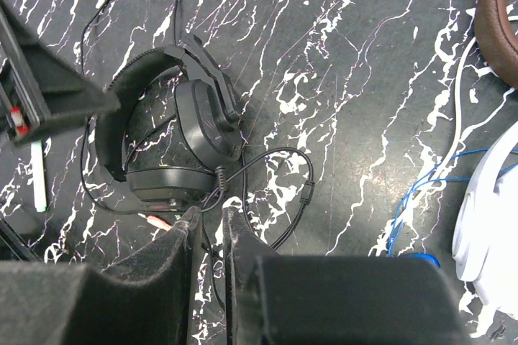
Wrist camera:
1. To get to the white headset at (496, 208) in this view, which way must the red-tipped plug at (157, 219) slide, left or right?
right
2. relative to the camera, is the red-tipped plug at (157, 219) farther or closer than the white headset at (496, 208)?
farther
